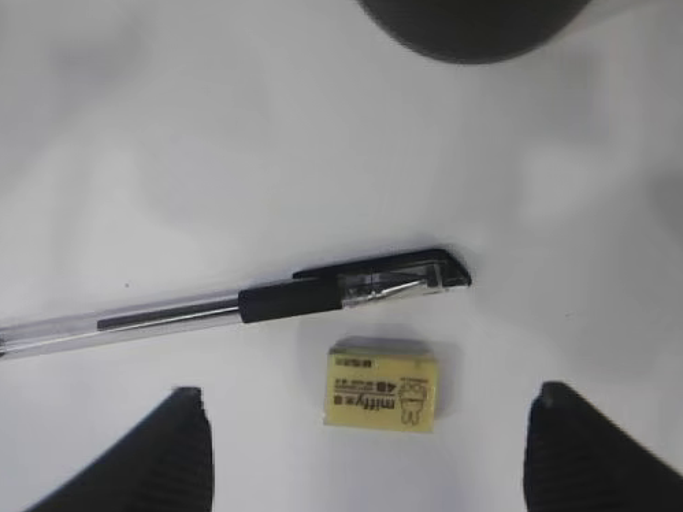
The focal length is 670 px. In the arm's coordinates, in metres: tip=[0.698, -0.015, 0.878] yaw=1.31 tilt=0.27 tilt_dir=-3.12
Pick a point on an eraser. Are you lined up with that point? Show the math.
Eraser: pixel (382, 386)
Spot straight below the gripper: (380, 305)
Gap right in the picture ~ 0.002 m
Gap up in the picture ~ -0.021 m
Picture right, in the arm's axes = (cos(yaw), sin(yaw)) = (cos(1.31), sin(1.31)) = (0.258, 0.966)
Picture up, in the arm's axes = (-sin(yaw), cos(yaw)) = (-0.966, 0.258)
Move = gap right * picture right + gap up * picture up = 0.002 * (0.258, 0.966) + (-0.021) * (-0.966, 0.258) = (0.021, -0.003) m
New position = tip + move = (0.698, -0.015) + (0.021, -0.003) = (0.719, -0.018) m
Length of the move = sqrt(0.021**2 + (-0.003)**2) = 0.021 m
Lined up (within 0.02 m)? 0.021 >= 0.02, so no
